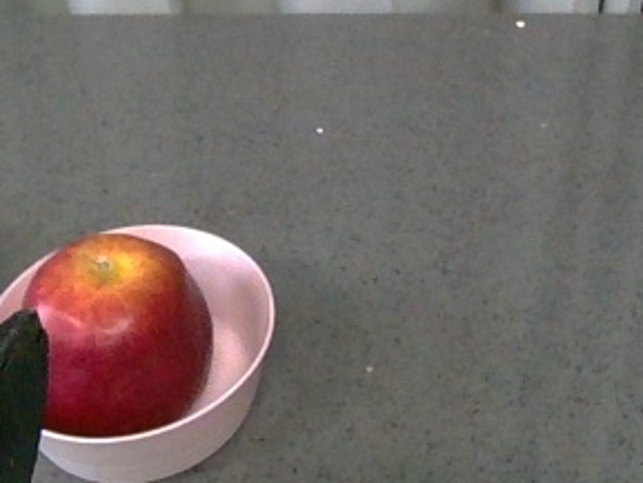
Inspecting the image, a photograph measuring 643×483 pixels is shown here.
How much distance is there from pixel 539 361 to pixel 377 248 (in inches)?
4.26

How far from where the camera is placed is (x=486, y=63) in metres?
0.638

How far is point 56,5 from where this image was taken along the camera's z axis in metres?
0.747

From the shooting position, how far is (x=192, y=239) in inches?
16.33

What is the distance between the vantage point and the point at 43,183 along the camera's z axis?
20.90 inches

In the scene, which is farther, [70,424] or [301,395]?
[301,395]

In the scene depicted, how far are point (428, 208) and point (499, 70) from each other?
0.592ft

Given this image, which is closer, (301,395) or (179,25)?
(301,395)

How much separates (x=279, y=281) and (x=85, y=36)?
333 mm

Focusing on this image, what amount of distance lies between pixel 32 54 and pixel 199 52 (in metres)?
0.126

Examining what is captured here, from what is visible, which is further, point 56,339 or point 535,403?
point 535,403

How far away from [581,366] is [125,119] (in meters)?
0.333

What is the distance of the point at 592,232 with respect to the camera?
1.587ft

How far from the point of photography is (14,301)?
39.7cm

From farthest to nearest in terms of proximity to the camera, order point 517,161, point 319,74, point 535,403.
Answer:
point 319,74 > point 517,161 > point 535,403

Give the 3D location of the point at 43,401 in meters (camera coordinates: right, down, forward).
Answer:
(-0.031, 0.018, 0.104)

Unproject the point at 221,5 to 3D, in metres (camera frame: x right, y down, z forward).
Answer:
(-0.085, -0.199, 0.734)

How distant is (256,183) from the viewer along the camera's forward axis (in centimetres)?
52.5

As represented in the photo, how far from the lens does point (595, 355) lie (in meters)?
0.416

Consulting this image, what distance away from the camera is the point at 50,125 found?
0.579 meters

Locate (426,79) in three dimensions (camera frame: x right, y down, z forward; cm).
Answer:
(7.4, -11.6, 62.0)

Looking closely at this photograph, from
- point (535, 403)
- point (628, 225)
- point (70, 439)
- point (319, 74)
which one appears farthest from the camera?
point (319, 74)

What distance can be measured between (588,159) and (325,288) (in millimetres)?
196
